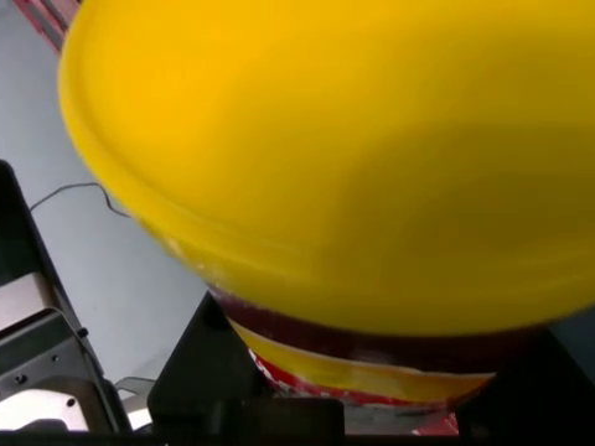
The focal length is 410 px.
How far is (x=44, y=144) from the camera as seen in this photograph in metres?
1.585

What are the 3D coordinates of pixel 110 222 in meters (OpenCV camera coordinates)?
(-0.636, -0.002, 1.428)

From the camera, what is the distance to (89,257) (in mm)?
1382

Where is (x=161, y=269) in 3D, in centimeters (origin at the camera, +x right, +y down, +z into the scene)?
(-42.6, 14.7, 131.2)

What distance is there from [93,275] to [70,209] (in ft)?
0.953

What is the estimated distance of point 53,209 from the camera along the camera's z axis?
4.878ft

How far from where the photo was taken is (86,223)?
144.3 centimetres

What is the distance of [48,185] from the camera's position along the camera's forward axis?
59.39 inches

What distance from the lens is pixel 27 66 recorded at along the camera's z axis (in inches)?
68.90

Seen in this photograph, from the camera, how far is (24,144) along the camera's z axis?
158.8cm

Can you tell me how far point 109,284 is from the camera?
132.5cm

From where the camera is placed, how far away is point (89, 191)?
150.2 cm

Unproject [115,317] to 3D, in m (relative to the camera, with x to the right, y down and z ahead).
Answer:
(-0.551, 0.289, 1.269)
